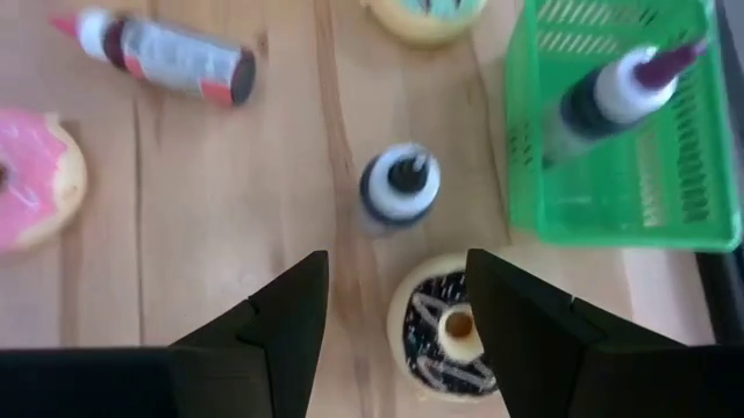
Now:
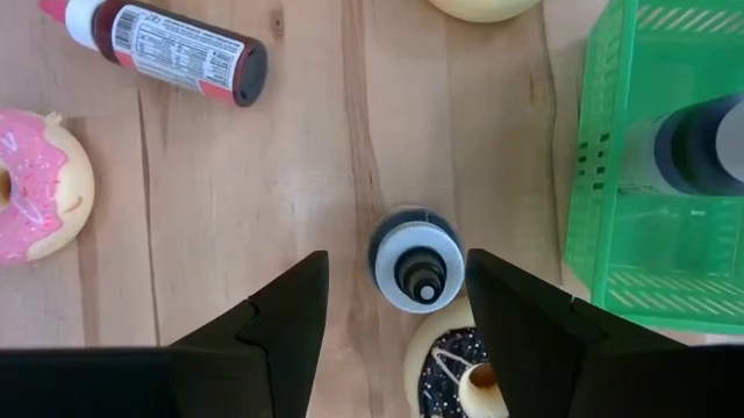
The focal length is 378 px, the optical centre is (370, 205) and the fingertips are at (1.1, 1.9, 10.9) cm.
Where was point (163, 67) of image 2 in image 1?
[168, 72]
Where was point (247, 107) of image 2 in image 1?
[237, 109]
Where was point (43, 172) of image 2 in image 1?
[43, 159]
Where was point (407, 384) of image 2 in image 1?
[392, 335]
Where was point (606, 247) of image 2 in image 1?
[540, 199]
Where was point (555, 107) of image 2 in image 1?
[487, 106]
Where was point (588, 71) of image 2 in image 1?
[508, 78]
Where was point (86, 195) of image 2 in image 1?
[80, 186]
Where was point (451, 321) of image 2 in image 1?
[427, 272]
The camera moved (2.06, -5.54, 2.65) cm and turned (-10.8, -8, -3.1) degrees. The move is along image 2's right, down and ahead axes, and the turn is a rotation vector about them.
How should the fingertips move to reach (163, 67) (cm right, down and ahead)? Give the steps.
Same point in image 1: (168, 72)
Lens distortion: small
Without the rotation = (168, 72) rotated by (10.8, 8, 3.1) degrees = (226, -13)
Shift in y = -13 − 67 = -80 px
Pixels from centre = -13 − 205 = -218 px
Depth = (focal length × move down − pixels from centre × move ahead) / shift = (378 × (-5.54) − (-218) × 2.65) / (-80) = (-2094.12 − (-577.7)) / (-80) = -1516.42 / (-80) = 19.0 cm
Right of the camera ≈ -10.6 cm
Down from the camera ≈ -6.9 cm
From the fingertips = (right, down, depth) − fingertips = (-10.6, -6.9, 19.0) − (1.1, 1.9, 10.9) = (-11.7, -8.8, 8.1) cm
Between the fingers? no
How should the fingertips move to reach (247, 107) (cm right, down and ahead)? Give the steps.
Same point in image 1: (237, 109)
Lens distortion: small
Without the rotation = (237, 109) rotated by (10.8, 8, 3.1) degrees = (294, 28)
Shift in y = 28 − 107 = -79 px
Pixels from centre = 28 − 205 = -177 px
Depth = (focal length × move down − pixels from centre × move ahead) / shift = (378 × (-5.54) − (-177) × 2.65) / (-79) = (-2094.12 − (-469.05)) / (-79) = -1625.07 / (-79) = 20.6 cm
Right of the camera = (x − centre x) × depth / focal length = (247 − 370) × 20.6 / 378 = -6.7 cm
Down from the camera = (y − centre y) × depth / focal length = (107 − 205) × 20.6 / 378 = -5.3 cm
From the fingertips = (right, down, depth) − fingertips = (-6.7, -5.3, 20.6) − (1.1, 1.9, 10.9) = (-7.8, -7.2, 9.7) cm
Between the fingers? no
